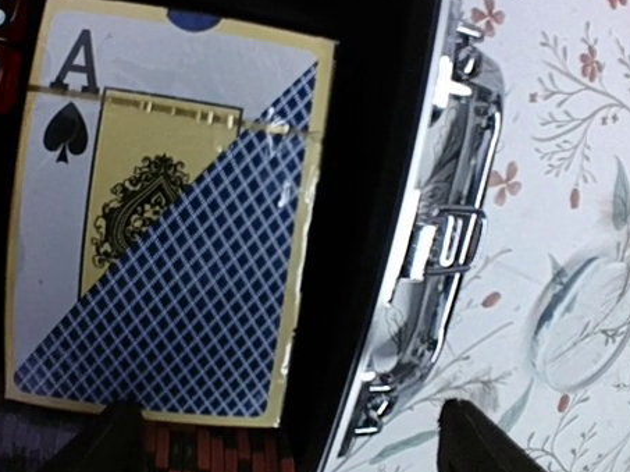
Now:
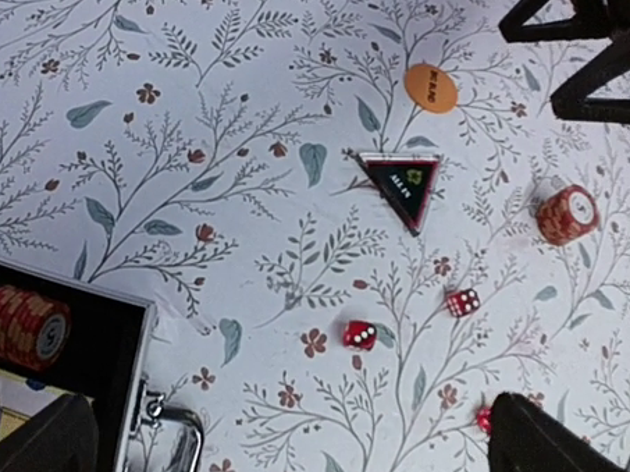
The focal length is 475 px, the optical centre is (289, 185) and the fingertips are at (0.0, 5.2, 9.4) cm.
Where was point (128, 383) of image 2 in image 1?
out of view
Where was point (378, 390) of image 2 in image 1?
out of view
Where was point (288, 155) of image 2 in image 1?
out of view
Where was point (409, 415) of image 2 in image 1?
out of view
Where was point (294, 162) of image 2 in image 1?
out of view
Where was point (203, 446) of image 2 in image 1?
[500, 138]
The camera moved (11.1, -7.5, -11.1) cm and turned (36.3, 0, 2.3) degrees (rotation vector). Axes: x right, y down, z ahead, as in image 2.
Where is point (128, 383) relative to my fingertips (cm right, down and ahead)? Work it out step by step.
Same point in image 1: out of view, so can't triangulate
Depth by eye ≈ 21.2 cm
Right of the camera ≈ -8.0 cm
Down from the camera ≈ 9.8 cm
Offset = (right, down, depth) - fingertips = (-8.0, 9.8, 21.2) - (0.0, 5.2, 9.4) = (-8.0, 4.6, 11.8) cm
Between the fingers? no
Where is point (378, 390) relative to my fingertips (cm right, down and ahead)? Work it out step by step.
Same point in image 1: out of view, so can't triangulate
Depth by eye ≈ 26.7 cm
Right of the camera ≈ 5.4 cm
Down from the camera ≈ 12.4 cm
Offset = (right, down, depth) - fingertips = (5.4, 12.4, 26.7) - (0.0, 5.2, 9.4) = (5.4, 7.2, 17.3) cm
Between the fingers? no
